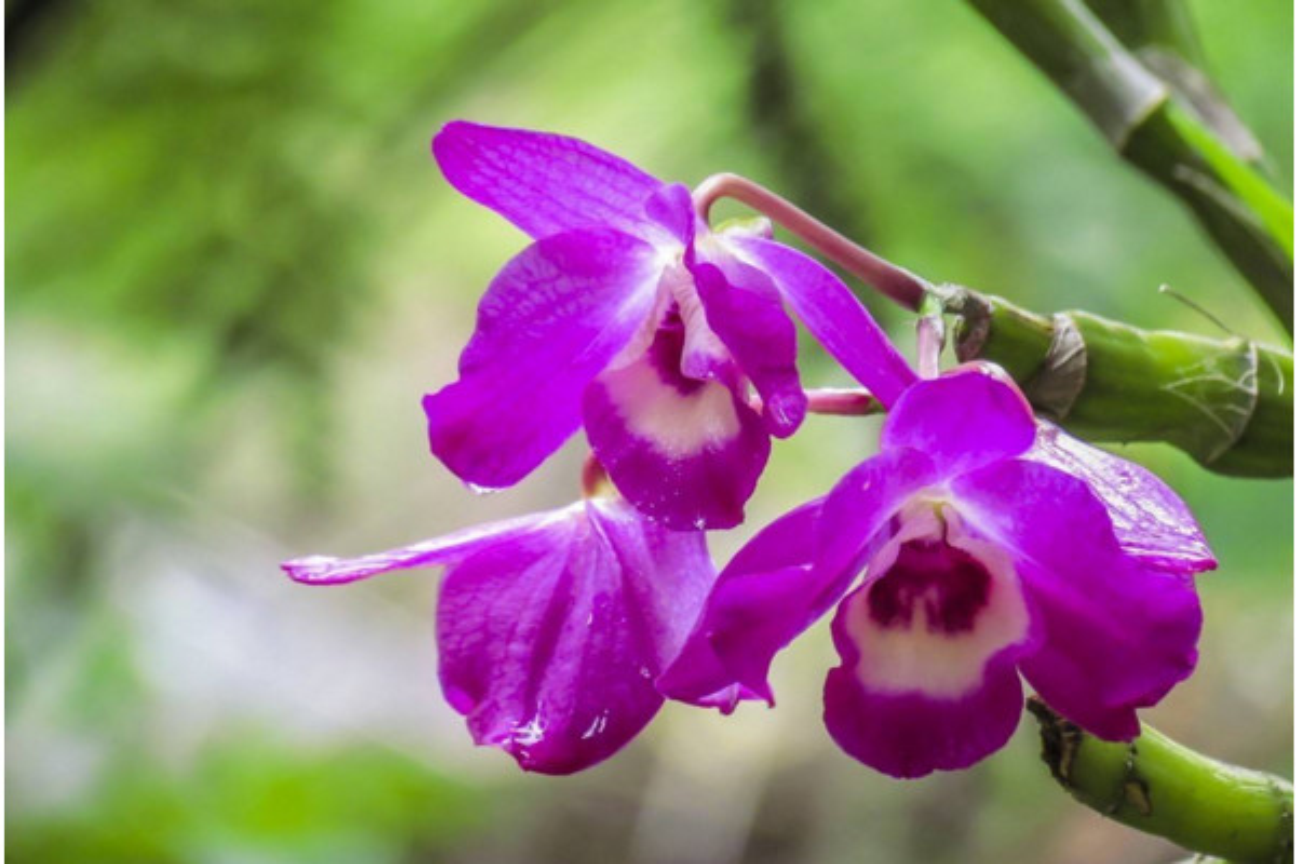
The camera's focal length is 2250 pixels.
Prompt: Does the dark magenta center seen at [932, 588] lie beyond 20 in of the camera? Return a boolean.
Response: false

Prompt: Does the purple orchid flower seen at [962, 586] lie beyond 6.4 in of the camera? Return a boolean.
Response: true

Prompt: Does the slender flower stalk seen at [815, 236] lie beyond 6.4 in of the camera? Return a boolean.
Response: true

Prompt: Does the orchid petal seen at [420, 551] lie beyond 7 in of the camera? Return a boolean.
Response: true

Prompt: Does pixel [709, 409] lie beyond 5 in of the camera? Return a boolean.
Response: true

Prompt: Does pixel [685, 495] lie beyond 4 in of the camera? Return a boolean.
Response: true

